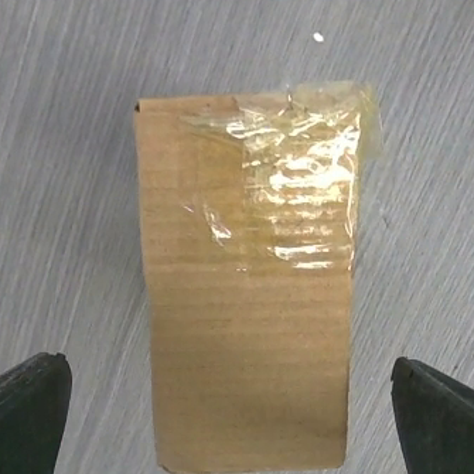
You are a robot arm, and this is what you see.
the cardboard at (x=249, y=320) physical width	4.7cm
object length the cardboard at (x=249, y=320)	9.0cm
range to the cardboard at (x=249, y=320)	13.2cm
